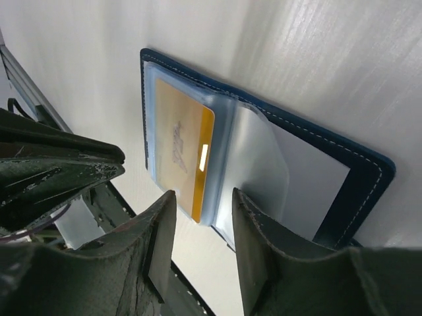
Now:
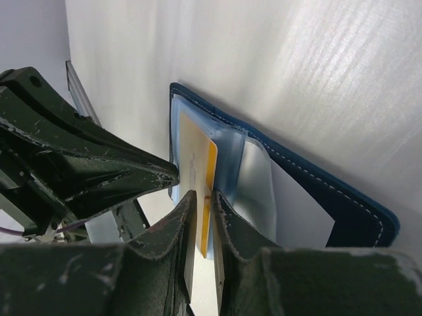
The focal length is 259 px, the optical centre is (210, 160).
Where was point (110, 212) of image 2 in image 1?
[83, 203]
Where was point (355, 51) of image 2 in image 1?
out of view
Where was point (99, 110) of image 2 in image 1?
[52, 95]
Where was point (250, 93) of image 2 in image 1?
[236, 54]
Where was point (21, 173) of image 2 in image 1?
out of view
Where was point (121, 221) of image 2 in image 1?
[98, 210]
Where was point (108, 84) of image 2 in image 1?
[59, 64]
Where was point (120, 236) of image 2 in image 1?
[99, 225]
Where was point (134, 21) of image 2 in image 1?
out of view
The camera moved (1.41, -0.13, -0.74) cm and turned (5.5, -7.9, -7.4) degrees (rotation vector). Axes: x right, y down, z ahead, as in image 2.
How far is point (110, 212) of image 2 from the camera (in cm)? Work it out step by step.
Match in image 1: (83, 203)
Lens distortion: small
Corrected for the turn = (83, 203) rotated by (-5.5, 7.9, 7.4) degrees = (117, 212)
Parallax in x = 117 - 110 = 7 px, too small to triangulate
Depth: about 48.2 cm
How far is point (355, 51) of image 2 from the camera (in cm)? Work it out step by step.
Match in image 1: out of view, so can't triangulate
Depth: about 8.6 cm
